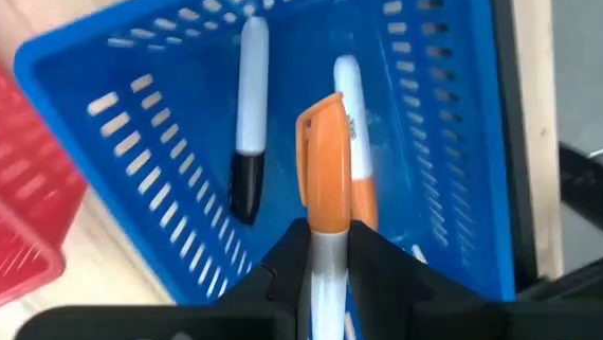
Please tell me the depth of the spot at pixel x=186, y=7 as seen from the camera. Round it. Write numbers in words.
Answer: Three inches
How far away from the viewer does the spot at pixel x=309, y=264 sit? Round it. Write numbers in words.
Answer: Three inches
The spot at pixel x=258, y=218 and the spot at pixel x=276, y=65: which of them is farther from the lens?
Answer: The spot at pixel x=258, y=218
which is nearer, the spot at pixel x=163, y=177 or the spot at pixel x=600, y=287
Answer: The spot at pixel x=163, y=177
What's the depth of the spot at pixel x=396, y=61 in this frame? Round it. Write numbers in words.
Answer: Five inches
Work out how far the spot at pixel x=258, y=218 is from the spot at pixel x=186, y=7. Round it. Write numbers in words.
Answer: Four inches
